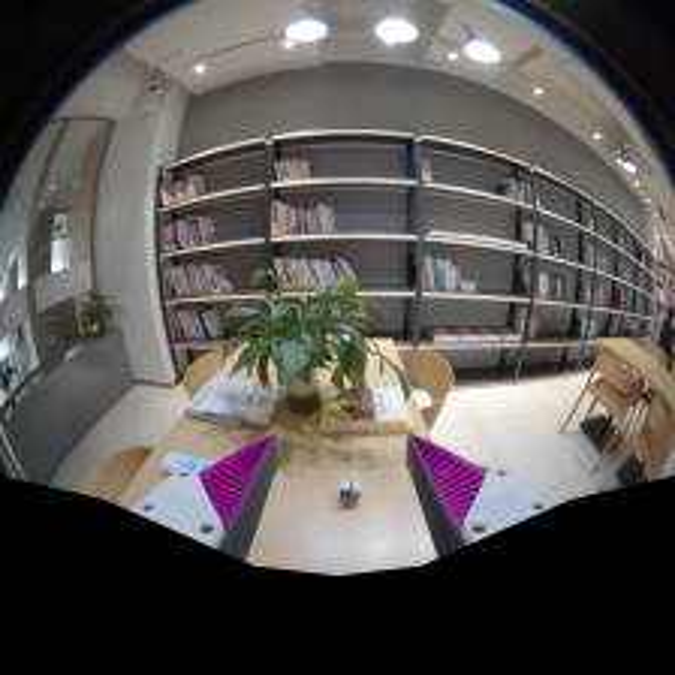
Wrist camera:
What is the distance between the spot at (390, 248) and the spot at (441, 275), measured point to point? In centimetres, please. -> As the crow flies, the spot at (390, 248) to the spot at (441, 275) is 48 cm.
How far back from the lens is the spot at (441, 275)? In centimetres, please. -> The spot at (441, 275) appears at a camera distance of 194 cm.
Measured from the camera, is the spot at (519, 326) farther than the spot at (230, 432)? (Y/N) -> Y
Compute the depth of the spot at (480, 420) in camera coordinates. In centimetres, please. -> Along the camera's viewing axis, the spot at (480, 420) is 168 cm out.
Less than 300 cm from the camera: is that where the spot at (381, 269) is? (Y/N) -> Y
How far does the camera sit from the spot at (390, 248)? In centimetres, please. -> The z-distance from the camera to the spot at (390, 248) is 207 cm.
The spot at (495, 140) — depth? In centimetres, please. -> The scene depth at the spot at (495, 140) is 156 cm.
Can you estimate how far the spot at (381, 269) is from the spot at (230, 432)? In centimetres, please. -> The real-world distance between the spot at (230, 432) and the spot at (381, 269) is approximately 185 cm.
